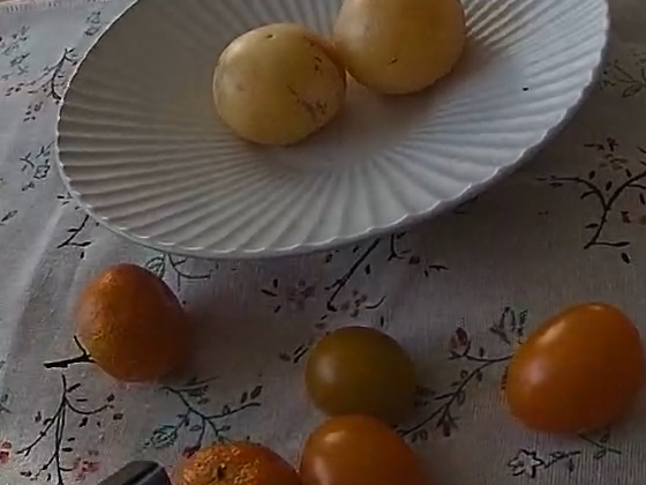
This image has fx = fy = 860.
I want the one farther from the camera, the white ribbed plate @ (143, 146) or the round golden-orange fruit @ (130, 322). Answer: The white ribbed plate sits farther back.
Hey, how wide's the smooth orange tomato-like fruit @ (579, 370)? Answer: Around 0.037 meters across.
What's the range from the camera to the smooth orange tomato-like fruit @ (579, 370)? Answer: Depth: 0.210 meters.
